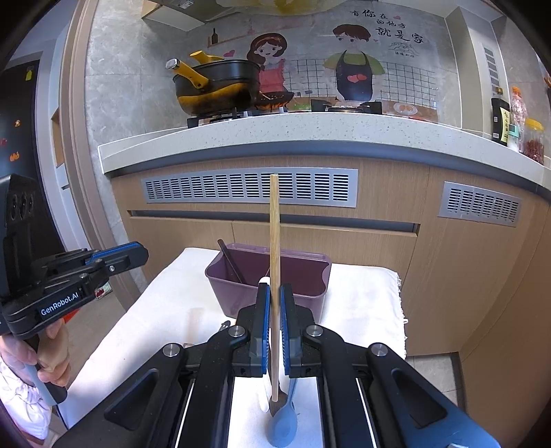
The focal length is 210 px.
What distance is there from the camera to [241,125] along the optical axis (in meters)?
0.37

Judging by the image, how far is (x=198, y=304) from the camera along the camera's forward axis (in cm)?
39.7

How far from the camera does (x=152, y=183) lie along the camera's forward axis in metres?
0.54

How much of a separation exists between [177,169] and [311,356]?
538 mm

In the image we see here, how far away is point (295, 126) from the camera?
0.35m

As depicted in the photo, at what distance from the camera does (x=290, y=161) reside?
40.5 cm

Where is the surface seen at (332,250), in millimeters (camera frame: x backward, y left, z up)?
(-470, -132, -38)

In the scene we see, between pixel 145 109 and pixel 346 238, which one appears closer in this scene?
pixel 346 238

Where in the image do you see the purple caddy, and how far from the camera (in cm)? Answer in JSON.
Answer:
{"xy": [303, 276], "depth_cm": 34.7}

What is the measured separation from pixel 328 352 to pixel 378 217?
0.40 m

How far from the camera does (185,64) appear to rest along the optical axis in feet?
1.16

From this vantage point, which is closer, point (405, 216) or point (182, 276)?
point (405, 216)

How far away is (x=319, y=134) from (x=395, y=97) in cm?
68.9

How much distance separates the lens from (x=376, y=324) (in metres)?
0.31

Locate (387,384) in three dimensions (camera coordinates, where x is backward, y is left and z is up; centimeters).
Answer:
(-4.7, -3.6, -4.8)

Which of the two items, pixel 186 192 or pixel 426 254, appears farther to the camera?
pixel 186 192

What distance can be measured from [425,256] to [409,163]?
224mm

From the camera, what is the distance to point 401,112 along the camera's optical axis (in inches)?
27.12

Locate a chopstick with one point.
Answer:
(274, 241)
